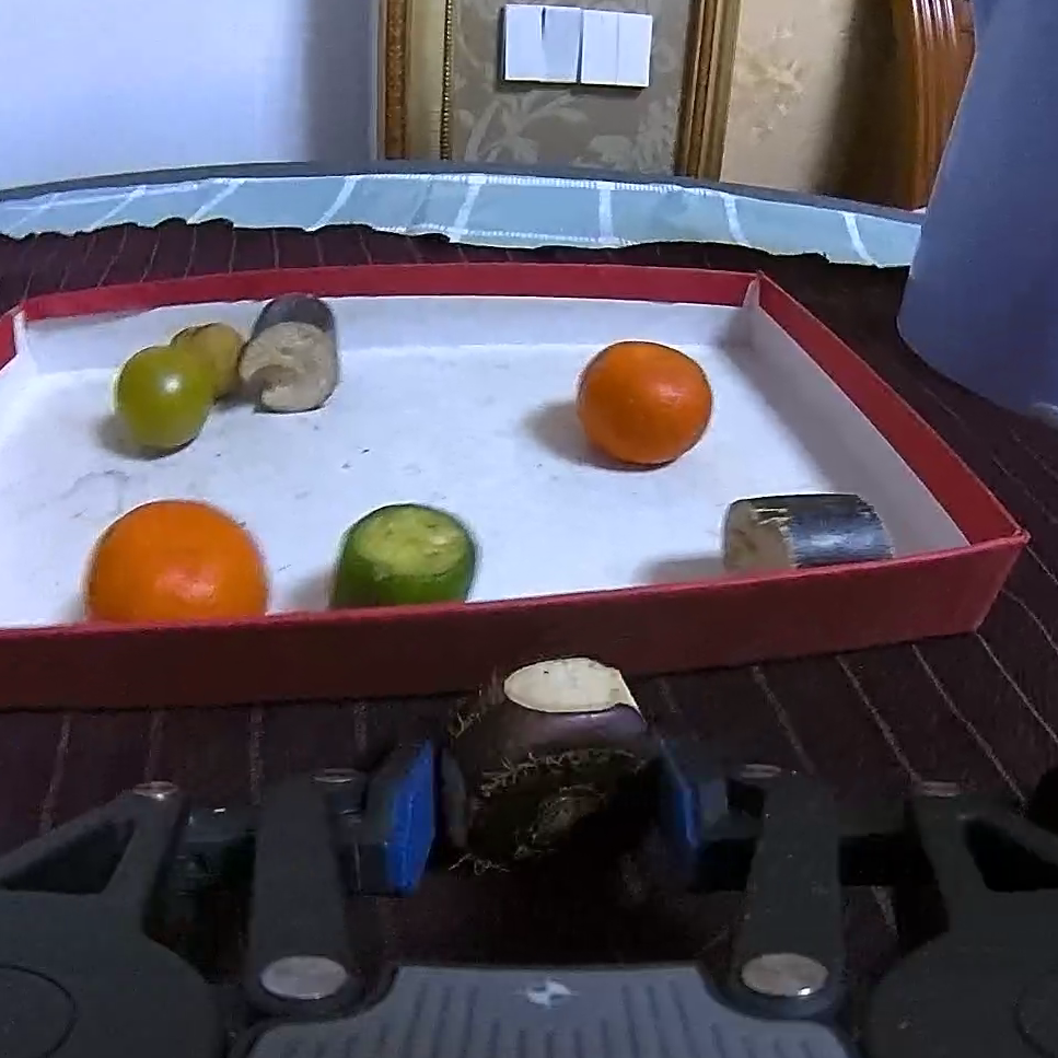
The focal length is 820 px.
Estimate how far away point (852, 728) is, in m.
0.179
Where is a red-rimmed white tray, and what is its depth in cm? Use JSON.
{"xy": [9, 461], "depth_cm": 23.7}
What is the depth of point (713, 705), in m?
0.184
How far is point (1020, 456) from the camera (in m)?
0.293
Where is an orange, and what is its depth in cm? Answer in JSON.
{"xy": [641, 396], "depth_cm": 24.0}
